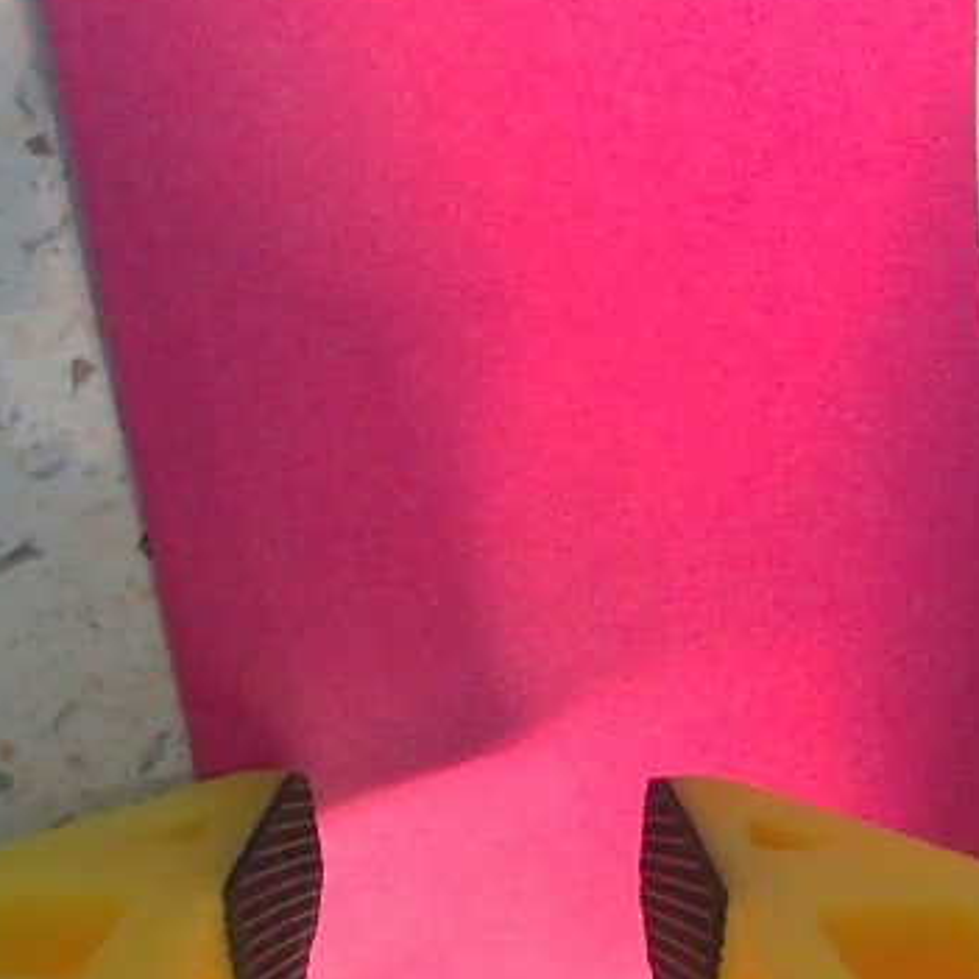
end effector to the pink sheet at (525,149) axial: 0.9 inches
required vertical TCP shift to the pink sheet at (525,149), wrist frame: up by 2.1 inches
